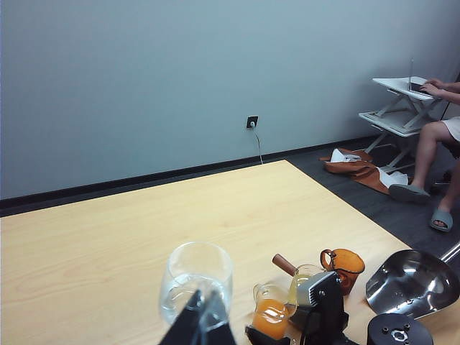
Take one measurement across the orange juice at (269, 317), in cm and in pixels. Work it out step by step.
Real size ≈ 4.9 cm
Edge pixels: (254, 312), (287, 323)
Size in pixels = √((287 - 254)² + (323 - 312)²) = 35 px
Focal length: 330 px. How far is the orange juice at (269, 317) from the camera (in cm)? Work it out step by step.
Distance = focal length · real size / size in pixels = 330 · 4.9 / 35 = 46.2 cm
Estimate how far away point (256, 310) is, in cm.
48.9
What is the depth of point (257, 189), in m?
0.843
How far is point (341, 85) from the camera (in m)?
2.822
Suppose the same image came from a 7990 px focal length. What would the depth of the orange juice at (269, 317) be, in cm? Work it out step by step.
Distance = focal length · real size / size in pixels = 7990 · 4.9 / 35 = 1118.6 cm
